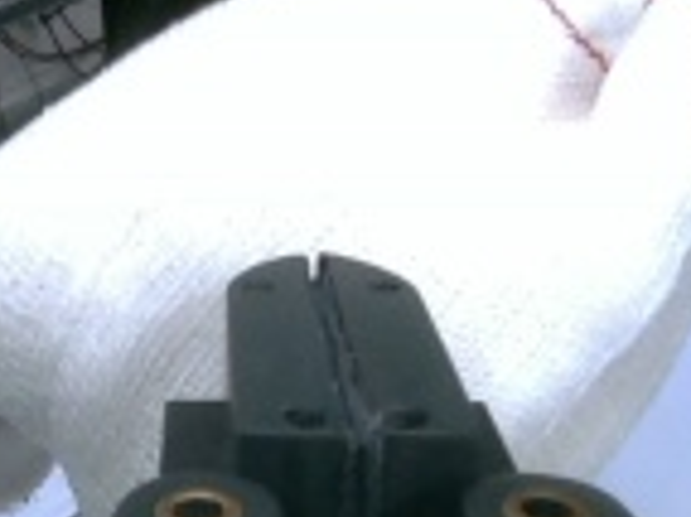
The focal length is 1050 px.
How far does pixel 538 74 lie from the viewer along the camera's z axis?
154mm

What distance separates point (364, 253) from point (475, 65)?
0.049 m

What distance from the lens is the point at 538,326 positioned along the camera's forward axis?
0.112 metres

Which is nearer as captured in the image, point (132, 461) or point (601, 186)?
point (132, 461)

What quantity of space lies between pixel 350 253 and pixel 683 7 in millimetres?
71

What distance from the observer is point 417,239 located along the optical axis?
11.3 cm

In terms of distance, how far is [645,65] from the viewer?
0.482ft

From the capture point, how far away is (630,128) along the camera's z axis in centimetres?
14.1

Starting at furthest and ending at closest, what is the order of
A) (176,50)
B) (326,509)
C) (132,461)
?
(176,50), (132,461), (326,509)

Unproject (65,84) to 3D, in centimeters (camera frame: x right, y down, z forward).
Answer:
(-47.1, -29.1, 172.1)

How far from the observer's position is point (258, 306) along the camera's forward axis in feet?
0.310

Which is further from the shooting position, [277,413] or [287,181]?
[287,181]

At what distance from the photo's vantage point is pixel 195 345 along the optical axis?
0.354ft

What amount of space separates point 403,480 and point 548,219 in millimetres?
62

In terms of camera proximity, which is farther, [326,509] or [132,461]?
[132,461]

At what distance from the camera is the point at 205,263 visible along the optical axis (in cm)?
11.0

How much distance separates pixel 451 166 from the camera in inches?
5.29

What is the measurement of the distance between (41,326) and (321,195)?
33mm

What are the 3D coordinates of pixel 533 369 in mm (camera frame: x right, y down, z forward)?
(19, 11, 109)

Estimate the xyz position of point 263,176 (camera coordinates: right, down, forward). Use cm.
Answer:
(-0.9, -0.9, 11.6)

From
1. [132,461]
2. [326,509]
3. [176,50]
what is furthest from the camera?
[176,50]

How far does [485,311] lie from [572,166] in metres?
0.035

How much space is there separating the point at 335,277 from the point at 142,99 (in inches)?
1.54
